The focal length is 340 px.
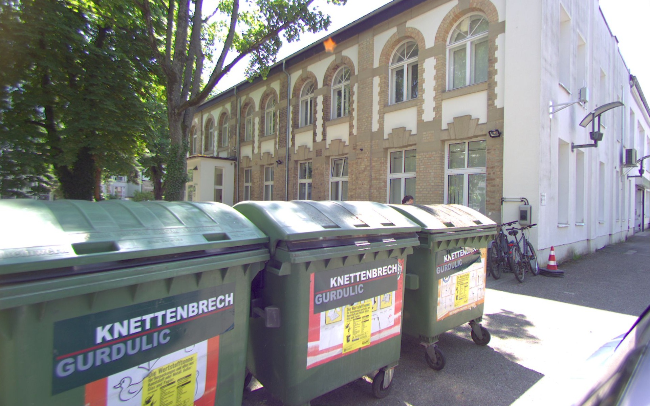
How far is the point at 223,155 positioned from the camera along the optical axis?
67.2 ft

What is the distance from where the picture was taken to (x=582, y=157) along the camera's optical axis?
11.0 m

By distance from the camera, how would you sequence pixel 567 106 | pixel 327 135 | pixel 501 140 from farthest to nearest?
pixel 327 135, pixel 567 106, pixel 501 140

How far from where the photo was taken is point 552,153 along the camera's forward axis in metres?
8.35

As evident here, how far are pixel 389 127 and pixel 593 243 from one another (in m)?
7.85

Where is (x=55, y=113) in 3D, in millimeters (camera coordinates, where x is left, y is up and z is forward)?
(11720, 3631, 14852)

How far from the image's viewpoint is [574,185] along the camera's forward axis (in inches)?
386

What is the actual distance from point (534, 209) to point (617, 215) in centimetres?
1022

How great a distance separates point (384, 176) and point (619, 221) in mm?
12086

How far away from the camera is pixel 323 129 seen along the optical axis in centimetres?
1369

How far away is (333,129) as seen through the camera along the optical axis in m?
13.2

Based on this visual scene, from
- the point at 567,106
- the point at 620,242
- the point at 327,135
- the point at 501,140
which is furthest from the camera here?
the point at 620,242

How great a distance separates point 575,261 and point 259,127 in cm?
1400

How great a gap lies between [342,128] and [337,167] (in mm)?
1974

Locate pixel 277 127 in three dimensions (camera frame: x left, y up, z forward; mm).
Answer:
(2079, 3315, 16108)

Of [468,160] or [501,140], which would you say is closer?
[501,140]

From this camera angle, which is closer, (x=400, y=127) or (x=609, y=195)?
(x=400, y=127)

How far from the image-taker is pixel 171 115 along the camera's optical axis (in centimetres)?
1010

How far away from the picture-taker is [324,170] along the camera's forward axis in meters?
13.5

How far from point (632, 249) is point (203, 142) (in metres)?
22.6

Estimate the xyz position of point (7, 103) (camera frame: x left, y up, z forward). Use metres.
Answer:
(11.43, 3.38, 12.28)

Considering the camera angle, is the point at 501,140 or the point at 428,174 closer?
the point at 501,140

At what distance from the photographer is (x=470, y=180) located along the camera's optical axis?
9468mm
